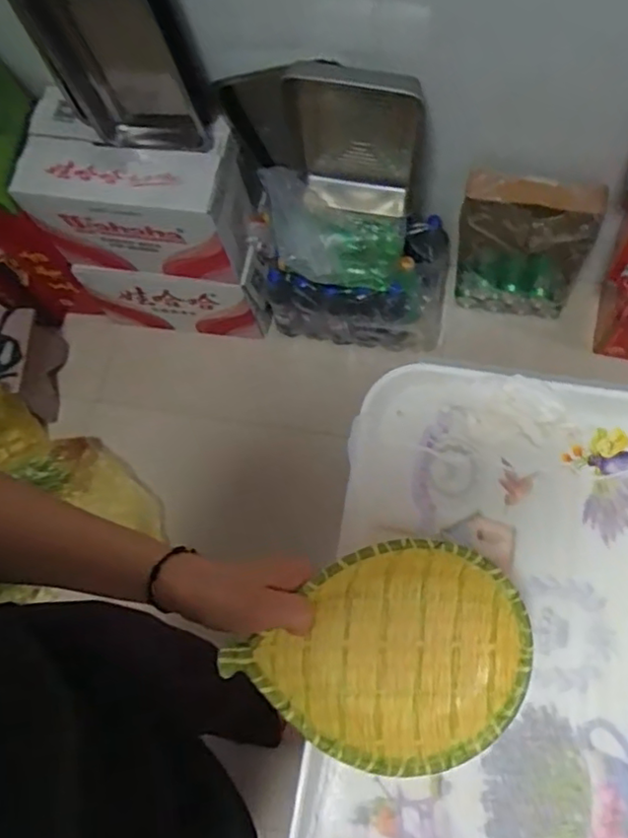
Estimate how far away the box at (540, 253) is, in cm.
138.6
